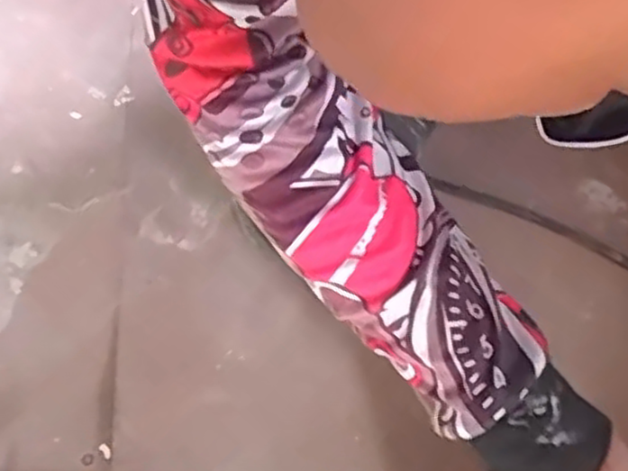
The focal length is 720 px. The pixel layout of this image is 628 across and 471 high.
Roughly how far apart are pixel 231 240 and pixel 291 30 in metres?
0.233

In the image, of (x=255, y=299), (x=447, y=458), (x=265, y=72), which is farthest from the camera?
(x=255, y=299)

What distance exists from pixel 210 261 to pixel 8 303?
13.9 cm

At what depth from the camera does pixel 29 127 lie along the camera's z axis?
0.532 meters

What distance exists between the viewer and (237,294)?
1.578ft

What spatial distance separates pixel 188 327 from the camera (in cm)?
47.3

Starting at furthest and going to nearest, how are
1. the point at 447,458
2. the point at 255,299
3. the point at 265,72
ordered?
the point at 255,299 → the point at 447,458 → the point at 265,72

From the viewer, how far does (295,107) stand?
315mm

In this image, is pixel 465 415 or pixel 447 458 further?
pixel 447 458

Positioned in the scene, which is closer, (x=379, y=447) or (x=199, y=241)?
(x=379, y=447)

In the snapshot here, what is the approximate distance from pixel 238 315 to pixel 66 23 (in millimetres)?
298

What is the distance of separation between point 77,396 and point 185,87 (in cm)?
23.4

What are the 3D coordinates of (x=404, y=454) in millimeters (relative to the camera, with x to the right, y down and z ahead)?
(53, 130, 442)

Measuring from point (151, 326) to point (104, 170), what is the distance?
12.6cm

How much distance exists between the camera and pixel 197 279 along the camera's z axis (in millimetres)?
487

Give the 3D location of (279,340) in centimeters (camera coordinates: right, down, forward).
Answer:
(-2.3, 6.8, 47.1)

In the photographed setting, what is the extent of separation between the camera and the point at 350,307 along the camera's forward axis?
339 millimetres

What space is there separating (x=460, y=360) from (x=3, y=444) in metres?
0.284

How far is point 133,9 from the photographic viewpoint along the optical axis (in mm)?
585

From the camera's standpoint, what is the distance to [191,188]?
1.710ft

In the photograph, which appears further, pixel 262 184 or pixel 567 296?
pixel 567 296

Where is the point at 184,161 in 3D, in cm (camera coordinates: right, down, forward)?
(-9.7, -5.5, 52.7)

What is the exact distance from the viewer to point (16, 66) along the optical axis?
560 millimetres
